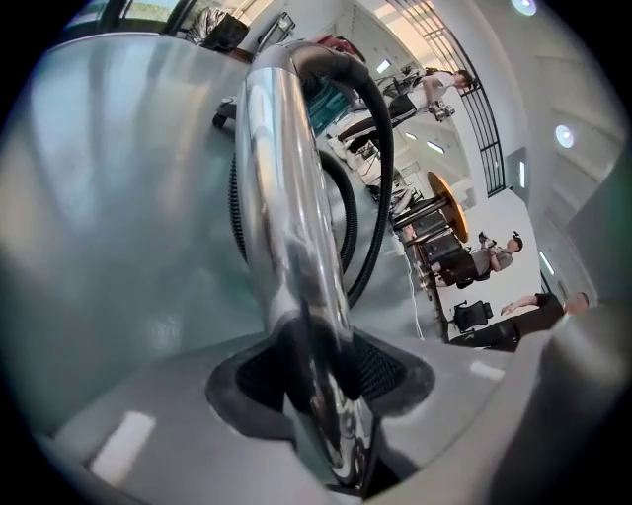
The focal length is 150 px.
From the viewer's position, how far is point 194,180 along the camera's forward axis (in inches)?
8.74

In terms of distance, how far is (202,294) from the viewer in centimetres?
17.8

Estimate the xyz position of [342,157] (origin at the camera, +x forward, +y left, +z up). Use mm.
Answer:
(1243, -223, 904)

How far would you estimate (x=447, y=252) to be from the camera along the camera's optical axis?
2.808 meters

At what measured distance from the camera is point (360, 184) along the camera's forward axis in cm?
133.0

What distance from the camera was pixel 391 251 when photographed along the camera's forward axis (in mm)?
1109

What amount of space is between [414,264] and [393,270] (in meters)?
1.219

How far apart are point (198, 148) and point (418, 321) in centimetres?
153.0

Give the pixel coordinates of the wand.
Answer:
(297,248)

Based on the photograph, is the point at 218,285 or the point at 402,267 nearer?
the point at 218,285

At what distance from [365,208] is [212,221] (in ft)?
3.315

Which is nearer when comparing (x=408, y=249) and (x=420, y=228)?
(x=408, y=249)

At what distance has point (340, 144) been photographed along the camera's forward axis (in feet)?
3.908

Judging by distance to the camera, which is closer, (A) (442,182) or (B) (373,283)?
(B) (373,283)

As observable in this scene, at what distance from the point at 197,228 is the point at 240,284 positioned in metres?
0.119

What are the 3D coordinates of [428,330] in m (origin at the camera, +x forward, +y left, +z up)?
(1.223, -1.121, -0.791)

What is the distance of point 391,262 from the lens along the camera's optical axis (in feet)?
3.169

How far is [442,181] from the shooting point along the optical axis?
1168 mm
